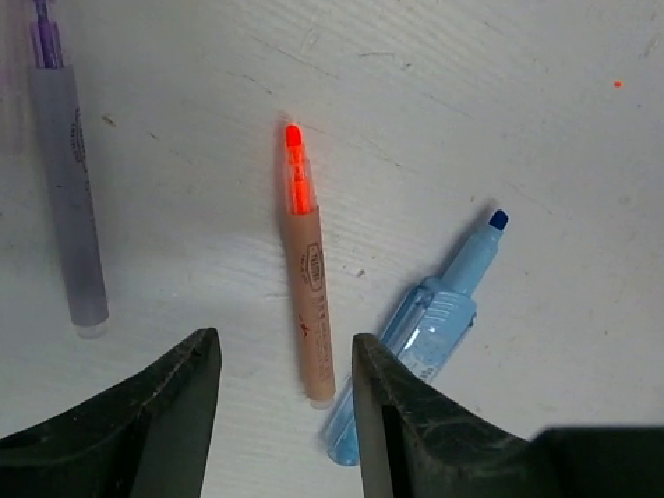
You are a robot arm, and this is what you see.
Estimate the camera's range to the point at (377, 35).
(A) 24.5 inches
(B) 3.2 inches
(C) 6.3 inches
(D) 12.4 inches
C

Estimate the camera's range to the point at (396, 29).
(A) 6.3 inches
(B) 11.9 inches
A

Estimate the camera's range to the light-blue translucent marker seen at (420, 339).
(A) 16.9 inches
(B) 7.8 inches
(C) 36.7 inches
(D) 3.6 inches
B

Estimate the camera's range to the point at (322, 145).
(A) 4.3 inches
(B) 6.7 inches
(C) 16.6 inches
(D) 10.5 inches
B

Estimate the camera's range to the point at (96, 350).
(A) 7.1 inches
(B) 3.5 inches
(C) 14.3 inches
A

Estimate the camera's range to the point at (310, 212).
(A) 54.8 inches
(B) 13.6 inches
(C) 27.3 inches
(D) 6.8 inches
D

